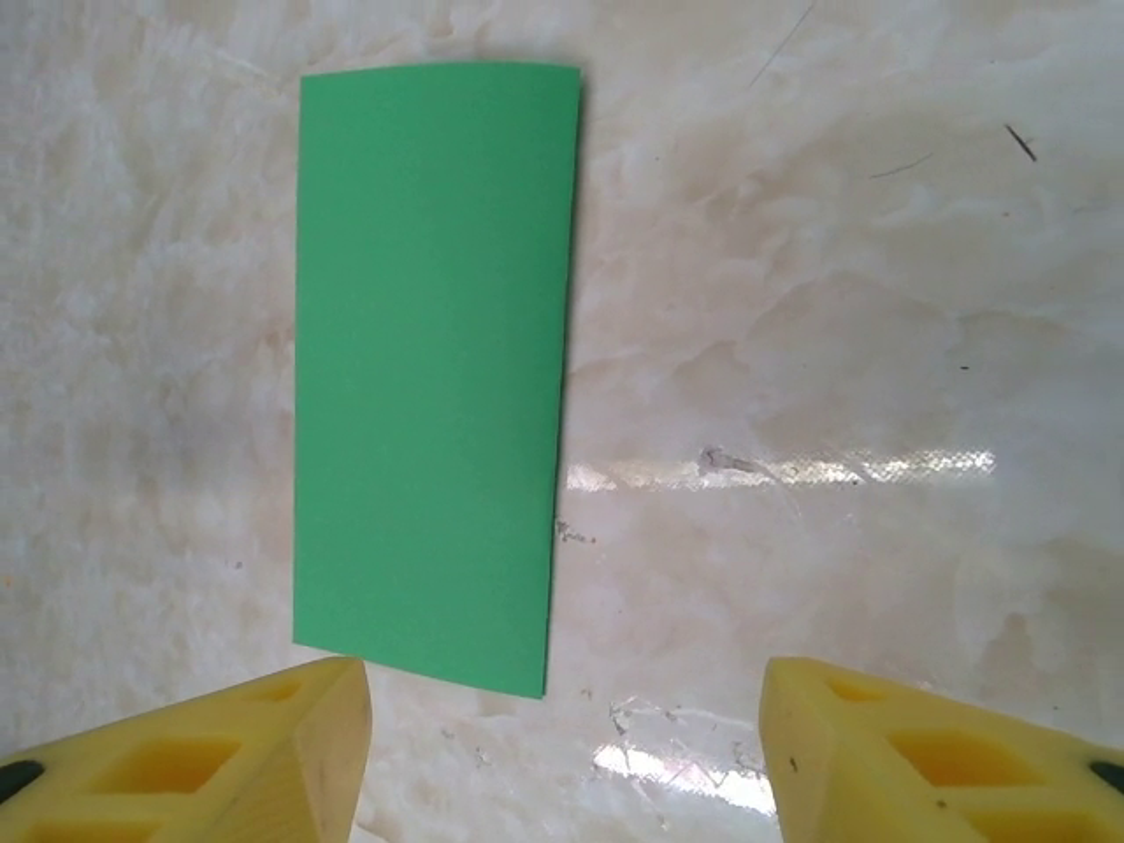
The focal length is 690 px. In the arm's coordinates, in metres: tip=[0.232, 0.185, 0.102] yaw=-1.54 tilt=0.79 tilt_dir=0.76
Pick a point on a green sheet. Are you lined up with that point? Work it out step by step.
Green sheet: pixel (434, 171)
Going straight down, the gripper lands at: (776, 604)
Gap right in the picture ≈ -0.100 m
Gap up in the picture ≈ 0.133 m
Picture right, in the arm's axes = (cos(yaw), sin(yaw)) = (cos(-1.54), sin(-1.54)) = (0.031, -1.000)
Picture up, in the arm's axes = (-sin(yaw), cos(yaw)) = (1.000, 0.031)
Move = gap right × picture right + gap up × picture up = -0.100 × (0.031, -1.000) + 0.133 × (1.000, 0.031) = (0.130, 0.104) m
New position = tip + move = (0.232, 0.185) + (0.130, 0.104) = (0.362, 0.289) m
Length of the move = √(0.130² + 0.104²) = 0.166 m
Lined up (within 0.02 m)? 0.166 ≥ 0.02, so no
